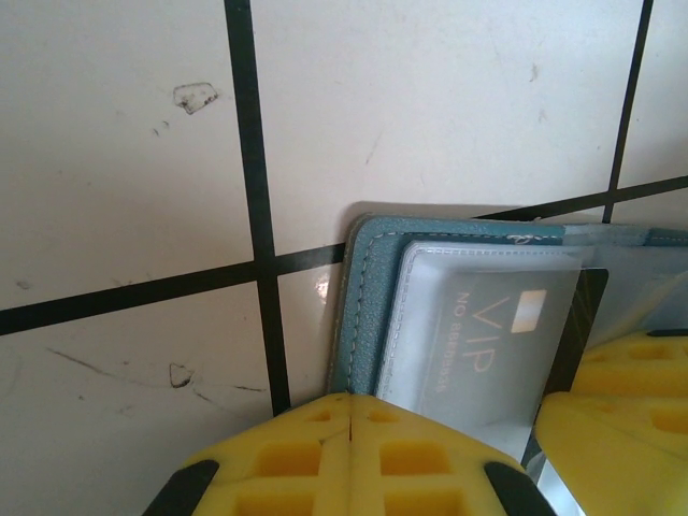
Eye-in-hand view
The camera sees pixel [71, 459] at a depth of 7.3 cm.
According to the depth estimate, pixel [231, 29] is 6.4 cm from the camera.
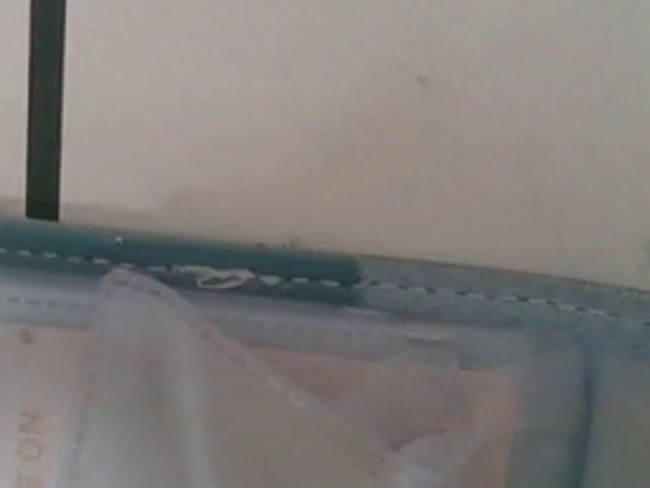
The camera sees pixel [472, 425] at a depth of 9.4 cm.
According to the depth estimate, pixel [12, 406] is 9.7 cm from the camera.
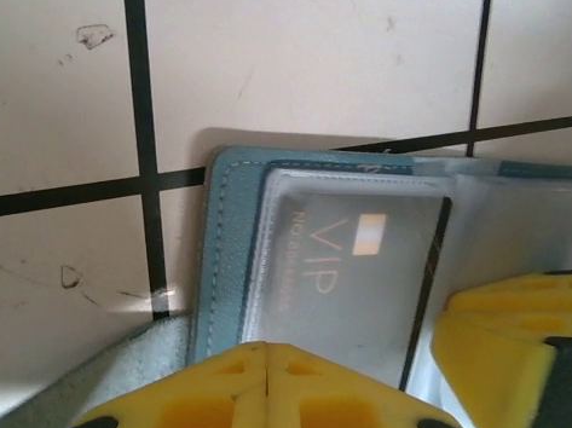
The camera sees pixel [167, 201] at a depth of 10.3 cm.
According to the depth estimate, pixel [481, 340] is 13.2 cm from the camera.
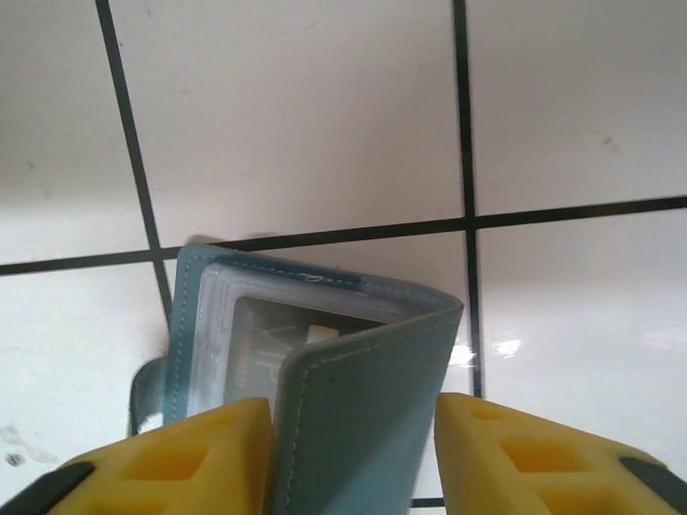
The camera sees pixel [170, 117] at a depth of 12.7 cm.
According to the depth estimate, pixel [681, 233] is 12.4 cm from the camera.
